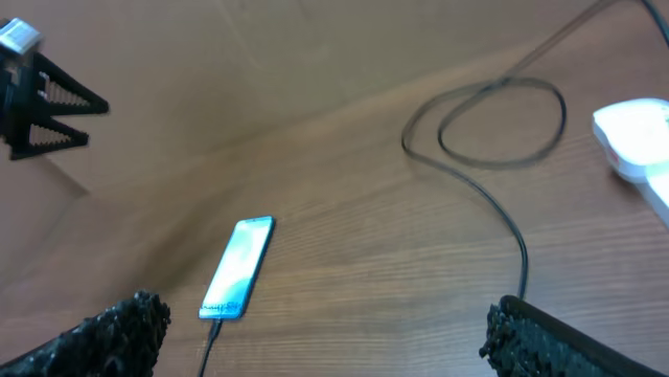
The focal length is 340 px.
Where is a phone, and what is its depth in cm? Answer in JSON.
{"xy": [228, 292], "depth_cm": 45.3}
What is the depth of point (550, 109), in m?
0.43
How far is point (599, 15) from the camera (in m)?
0.52
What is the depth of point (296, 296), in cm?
41.0
